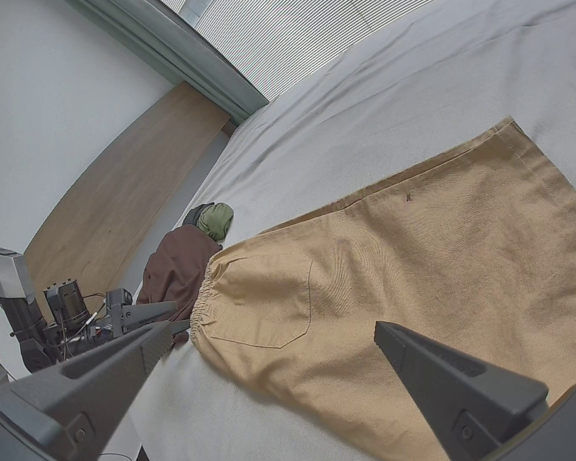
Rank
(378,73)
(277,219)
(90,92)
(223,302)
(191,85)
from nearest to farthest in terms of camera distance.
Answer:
(223,302) < (277,219) < (378,73) < (90,92) < (191,85)

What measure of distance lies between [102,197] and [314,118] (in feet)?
2.948

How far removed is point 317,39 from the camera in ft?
2.891

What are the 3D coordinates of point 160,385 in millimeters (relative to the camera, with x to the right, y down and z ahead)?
(-238, 303, 339)

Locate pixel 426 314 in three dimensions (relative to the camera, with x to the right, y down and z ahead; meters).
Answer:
(0.112, 0.069, 0.160)

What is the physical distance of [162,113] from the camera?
99.0 centimetres

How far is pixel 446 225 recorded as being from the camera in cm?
18.0

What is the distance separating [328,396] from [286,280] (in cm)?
12.9

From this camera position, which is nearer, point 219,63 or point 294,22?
point 294,22

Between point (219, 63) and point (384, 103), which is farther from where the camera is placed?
point (219, 63)

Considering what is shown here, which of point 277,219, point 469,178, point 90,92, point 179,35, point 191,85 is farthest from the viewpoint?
point 191,85

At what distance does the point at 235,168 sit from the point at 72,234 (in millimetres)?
713

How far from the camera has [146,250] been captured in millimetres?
863

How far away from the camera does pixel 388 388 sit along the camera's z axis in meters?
0.138

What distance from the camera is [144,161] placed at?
2.954 feet

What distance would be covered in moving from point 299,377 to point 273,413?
0.247ft

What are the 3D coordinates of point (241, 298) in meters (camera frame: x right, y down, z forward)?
(-0.064, 0.095, 0.300)

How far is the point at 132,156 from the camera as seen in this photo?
861mm

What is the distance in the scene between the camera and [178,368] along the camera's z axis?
338 mm

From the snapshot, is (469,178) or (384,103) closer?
(469,178)

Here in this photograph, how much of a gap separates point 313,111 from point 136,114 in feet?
3.334

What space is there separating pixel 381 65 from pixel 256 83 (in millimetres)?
941

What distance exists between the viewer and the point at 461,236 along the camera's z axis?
0.165 metres
